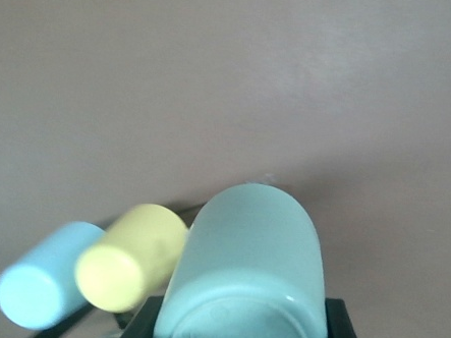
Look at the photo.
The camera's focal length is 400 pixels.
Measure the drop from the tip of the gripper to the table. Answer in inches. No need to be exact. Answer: 11 inches
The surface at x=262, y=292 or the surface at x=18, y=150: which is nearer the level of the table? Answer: The surface at x=18, y=150
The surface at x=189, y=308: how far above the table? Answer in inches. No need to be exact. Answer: 13 inches
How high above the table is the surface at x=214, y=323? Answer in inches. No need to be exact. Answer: 13 inches
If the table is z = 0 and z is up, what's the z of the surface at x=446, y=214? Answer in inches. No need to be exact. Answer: 0 inches
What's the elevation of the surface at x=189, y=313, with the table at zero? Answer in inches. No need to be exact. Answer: 13 inches
